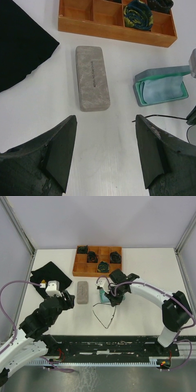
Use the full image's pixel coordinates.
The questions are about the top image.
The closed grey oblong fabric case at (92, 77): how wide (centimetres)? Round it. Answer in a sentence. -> Width-wise, the closed grey oblong fabric case at (92, 77) comes in at 7 cm.
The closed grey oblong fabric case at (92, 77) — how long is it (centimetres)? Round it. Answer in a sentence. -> Along its longest axis, the closed grey oblong fabric case at (92, 77) measures 16 cm.
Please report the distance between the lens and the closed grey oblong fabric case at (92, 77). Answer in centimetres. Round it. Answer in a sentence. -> The closed grey oblong fabric case at (92, 77) appears at a camera distance of 37 cm.
